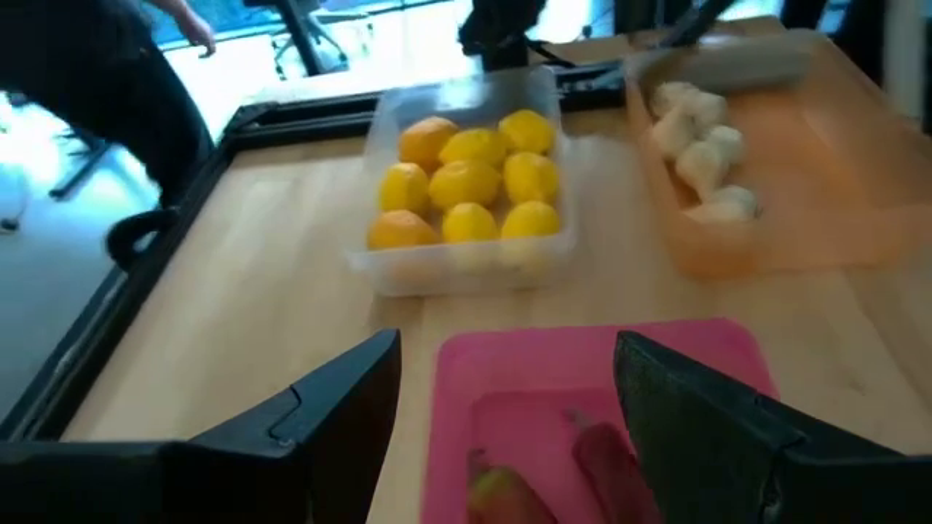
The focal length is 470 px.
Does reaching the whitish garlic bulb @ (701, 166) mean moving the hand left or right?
Right
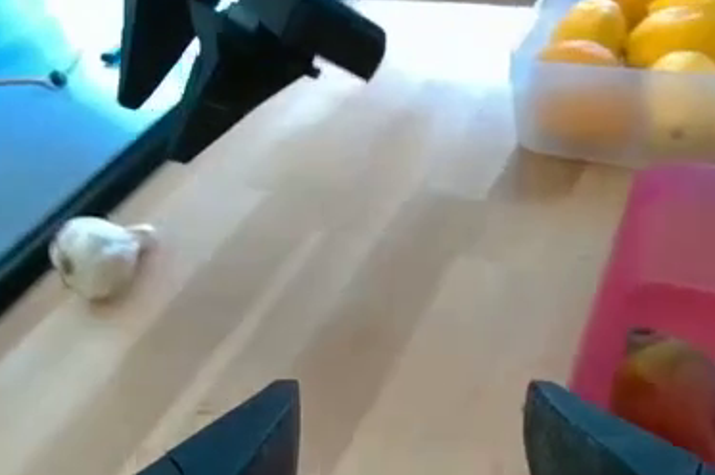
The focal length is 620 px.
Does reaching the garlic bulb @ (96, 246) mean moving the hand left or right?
Left
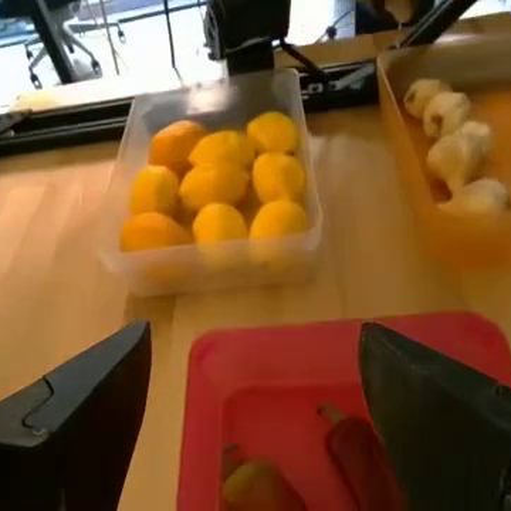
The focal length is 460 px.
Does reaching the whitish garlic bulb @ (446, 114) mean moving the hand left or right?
Right
